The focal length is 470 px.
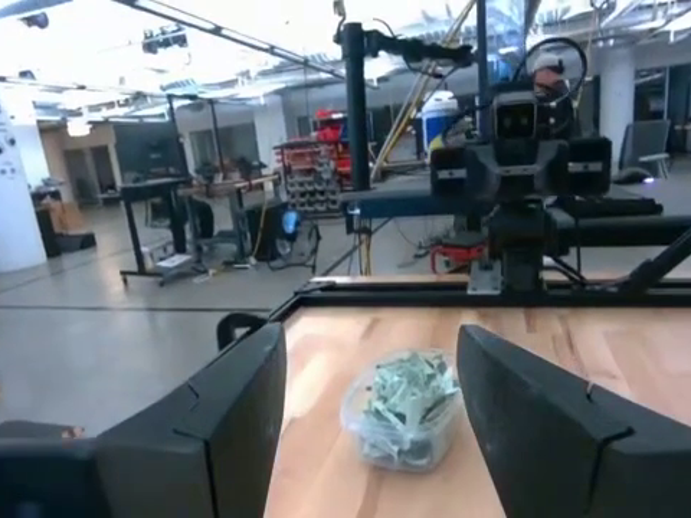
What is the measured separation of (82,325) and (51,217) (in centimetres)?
218.2

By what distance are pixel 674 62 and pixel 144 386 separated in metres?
5.42

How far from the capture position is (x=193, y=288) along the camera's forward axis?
4050 mm

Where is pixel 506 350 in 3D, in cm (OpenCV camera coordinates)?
(3.1, 1.8, 9.0)

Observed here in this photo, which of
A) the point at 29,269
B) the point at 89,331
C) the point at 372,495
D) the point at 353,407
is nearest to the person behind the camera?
the point at 372,495

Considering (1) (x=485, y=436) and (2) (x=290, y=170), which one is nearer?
(1) (x=485, y=436)

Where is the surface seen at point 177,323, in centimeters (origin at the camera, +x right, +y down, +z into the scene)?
(-120.5, 46.0, 330.4)

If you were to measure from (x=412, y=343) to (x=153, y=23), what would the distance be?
16.666ft

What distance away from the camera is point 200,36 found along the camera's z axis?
466.1 cm

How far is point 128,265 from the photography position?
4.80 m

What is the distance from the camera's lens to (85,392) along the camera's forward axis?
2.38 metres

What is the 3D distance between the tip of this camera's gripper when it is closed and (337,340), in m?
0.55

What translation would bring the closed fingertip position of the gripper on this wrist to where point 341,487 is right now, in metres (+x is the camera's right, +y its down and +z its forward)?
(-0.010, 0.159, 0.254)

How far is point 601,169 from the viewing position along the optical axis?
513mm

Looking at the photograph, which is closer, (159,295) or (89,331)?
(89,331)

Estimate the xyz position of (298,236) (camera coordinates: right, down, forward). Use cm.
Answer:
(-42.5, -20.2, 421.9)

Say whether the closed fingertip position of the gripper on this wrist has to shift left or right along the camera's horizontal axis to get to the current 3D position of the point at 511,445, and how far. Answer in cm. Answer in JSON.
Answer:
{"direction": "right", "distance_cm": 2.2}

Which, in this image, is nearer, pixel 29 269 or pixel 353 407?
pixel 353 407

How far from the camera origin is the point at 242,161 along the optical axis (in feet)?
14.95

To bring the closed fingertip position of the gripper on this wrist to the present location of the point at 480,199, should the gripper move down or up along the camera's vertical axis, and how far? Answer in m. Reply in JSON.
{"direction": "up", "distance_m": 0.086}

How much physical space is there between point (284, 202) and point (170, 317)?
4.381 ft

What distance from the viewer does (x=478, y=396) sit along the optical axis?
0.09 m

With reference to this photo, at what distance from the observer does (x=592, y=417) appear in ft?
0.21

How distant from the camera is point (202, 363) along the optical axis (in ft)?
8.47

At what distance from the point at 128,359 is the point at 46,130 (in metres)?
3.59

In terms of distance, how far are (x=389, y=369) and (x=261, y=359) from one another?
361mm

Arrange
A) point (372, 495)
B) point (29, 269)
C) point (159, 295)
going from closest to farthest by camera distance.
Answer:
point (372, 495) → point (159, 295) → point (29, 269)
